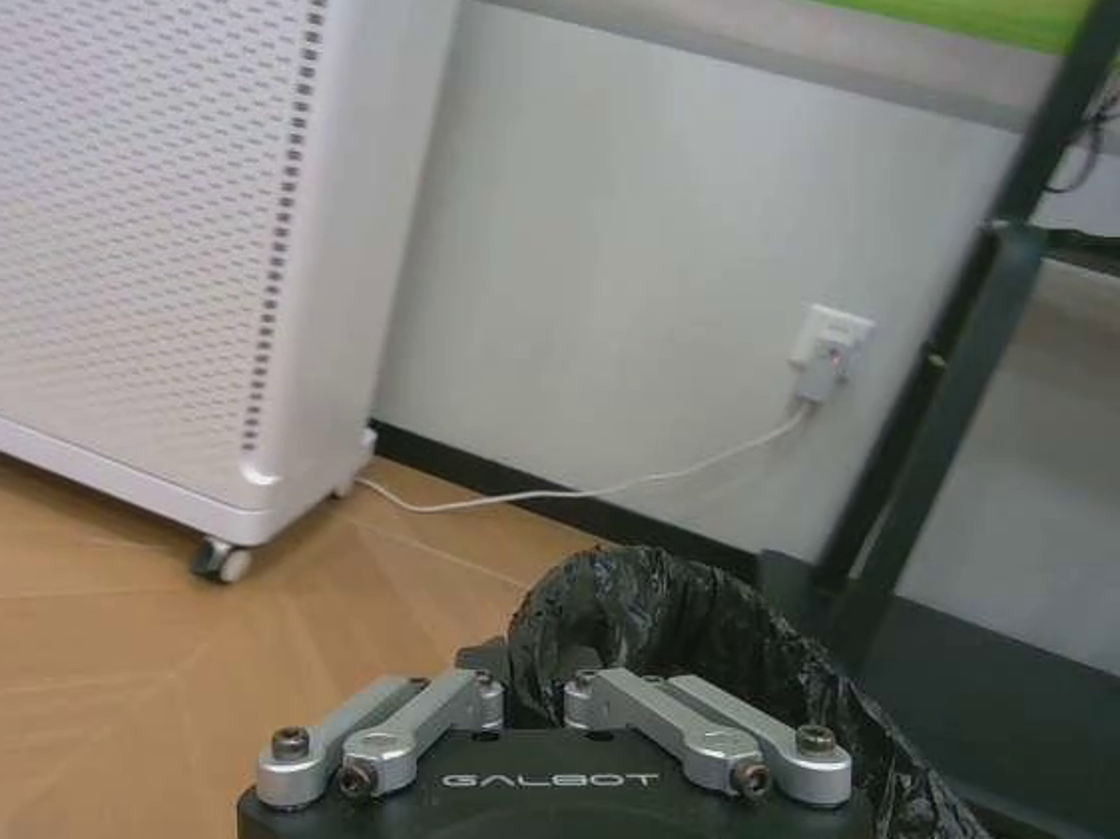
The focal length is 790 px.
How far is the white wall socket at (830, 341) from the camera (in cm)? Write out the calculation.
Actual size ≈ 8.5 cm
Opposite edges: (801, 328), (859, 355)
Size in pixels = √((859 − 801)² + (355 − 328)²) = 64 px
Depth = focal length × actual size / size in pixels = 790 × 8.5 / 64 = 104.9 cm
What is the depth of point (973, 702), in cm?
91.4
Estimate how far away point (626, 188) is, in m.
1.095
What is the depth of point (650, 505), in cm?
123.6
